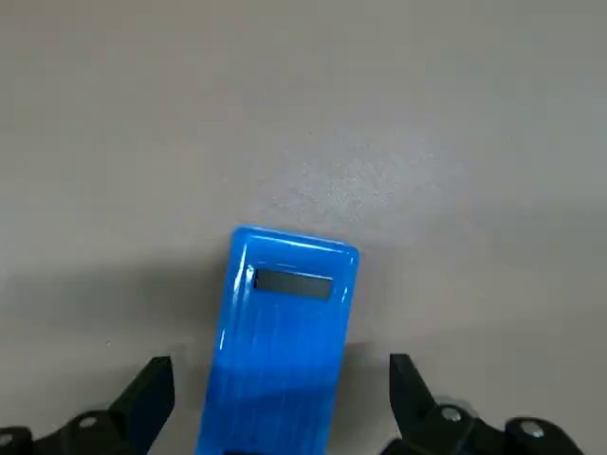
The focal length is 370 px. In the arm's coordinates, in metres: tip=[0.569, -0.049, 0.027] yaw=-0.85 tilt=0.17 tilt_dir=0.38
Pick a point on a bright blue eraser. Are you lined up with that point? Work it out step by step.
Bright blue eraser: at (285, 332)
Where the gripper would land: (284, 357)
Offset right in the image: about 0.000 m
Offset up in the image: about 0.014 m
Image right, in the arm's axes = (cos(yaw), sin(yaw)) = (cos(-0.85), sin(-0.85)) = (0.660, -0.751)
Image up, in the arm's axes = (-sin(yaw), cos(yaw)) = (0.751, 0.660)
Move = offset right * image right + offset up * image up = 0.000 * (0.660, -0.751) + 0.014 * (0.751, 0.660) = (0.011, 0.009) m
Goal = tip + move = (0.569, -0.049) + (0.011, 0.009) = (0.580, -0.040) m
Length of the move = sqrt(0.011^2 + 0.009^2) = 0.014 m
Lined up (within 0.02 m)? 0.014 < 0.02, so yes
